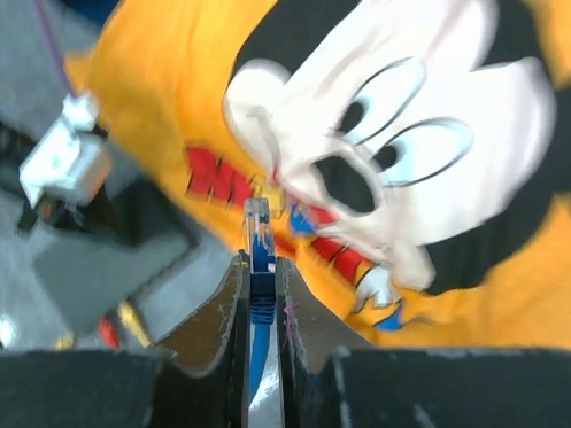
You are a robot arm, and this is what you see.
- how far away is pixel 15,178 from the camera in this shot
- 35.5 centimeters
- how far away is pixel 294,343 from the camera in this shot
- 8.1 centimeters
- how far away is pixel 317,287 from the camera in this shot
- 44.5 centimeters
- how far away is pixel 23,263 from the camera in this shot
- 51.3 centimeters
- how far away is pixel 317,357 from the camera in this shot
- 7.1 centimeters
- how far away is pixel 286,148 from the camera in this shot
- 36.5 centimeters
- Give me the range from the camera to pixel 444,15.
- 30.3 centimeters
- How far apart are pixel 23,263 and pixel 294,343 in real space, point to point?
- 53.2 centimeters
